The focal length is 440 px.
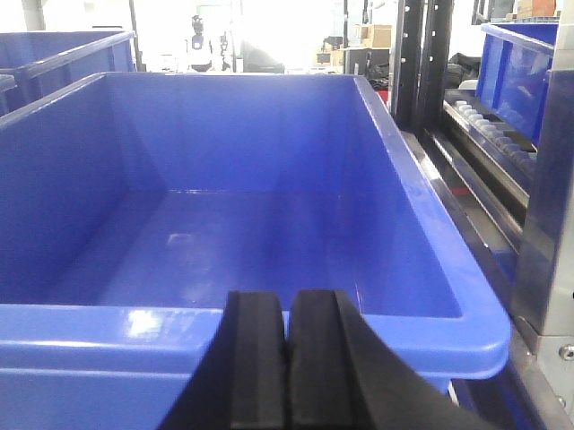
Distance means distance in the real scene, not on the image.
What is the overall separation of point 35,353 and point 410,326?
0.448 ft

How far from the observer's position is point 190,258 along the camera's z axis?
1.618ft

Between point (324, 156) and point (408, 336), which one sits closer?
point (408, 336)

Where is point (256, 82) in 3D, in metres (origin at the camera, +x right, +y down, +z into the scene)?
(-0.038, -0.151, 0.572)

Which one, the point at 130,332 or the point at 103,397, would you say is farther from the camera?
the point at 103,397

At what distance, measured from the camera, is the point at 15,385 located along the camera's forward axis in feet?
0.603

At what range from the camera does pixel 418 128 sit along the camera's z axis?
887 millimetres

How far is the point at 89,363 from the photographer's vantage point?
161mm

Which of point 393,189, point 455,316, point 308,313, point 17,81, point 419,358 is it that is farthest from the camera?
point 17,81

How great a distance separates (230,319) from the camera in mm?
96

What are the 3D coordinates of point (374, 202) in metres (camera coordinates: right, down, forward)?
(0.074, 0.002, 0.374)

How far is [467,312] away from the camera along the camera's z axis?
177 mm

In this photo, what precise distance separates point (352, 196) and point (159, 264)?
0.747ft

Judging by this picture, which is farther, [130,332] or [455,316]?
[455,316]

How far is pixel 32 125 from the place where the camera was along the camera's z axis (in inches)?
16.63

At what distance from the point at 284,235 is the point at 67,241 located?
0.778ft

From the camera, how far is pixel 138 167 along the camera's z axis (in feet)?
2.046

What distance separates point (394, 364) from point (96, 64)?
87.7 centimetres

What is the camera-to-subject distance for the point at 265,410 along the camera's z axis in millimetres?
69

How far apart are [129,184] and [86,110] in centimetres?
13.6

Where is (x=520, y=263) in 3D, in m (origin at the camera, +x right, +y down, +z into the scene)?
(0.192, 0.053, 0.367)

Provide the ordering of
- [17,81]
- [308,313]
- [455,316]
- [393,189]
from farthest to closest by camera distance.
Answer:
1. [17,81]
2. [393,189]
3. [455,316]
4. [308,313]

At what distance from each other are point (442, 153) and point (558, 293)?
0.503 meters
